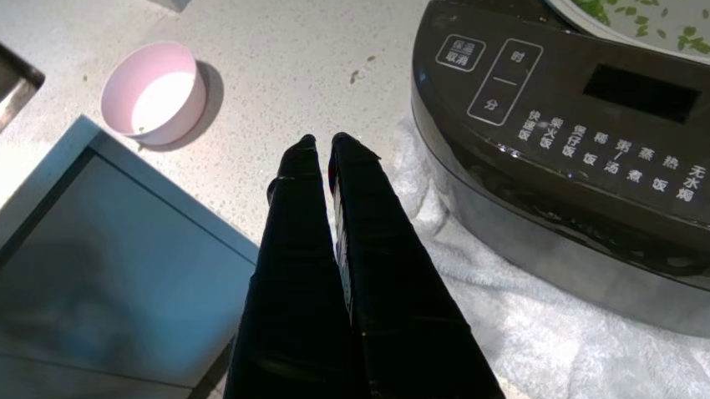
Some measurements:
Please determine whether point (229, 156) is closer to the camera than point (15, 246). Answer: Yes.
in the picture how much farther away point (368, 42) is than the rice cooker at (614, 151)
Round it. Answer: 12 in.
What's the range from the camera to point (419, 8)? Round it. Answer: 22 in.
Can you tell me which is farther away, point (703, 208) or point (509, 288)? Answer: Point (509, 288).
I want to know how far point (215, 319) is from the camera. Round it. Answer: 45 in.
What is the direct line distance between the rice cooker at (614, 151) and point (215, 319)? Round it. Answer: 41 in.
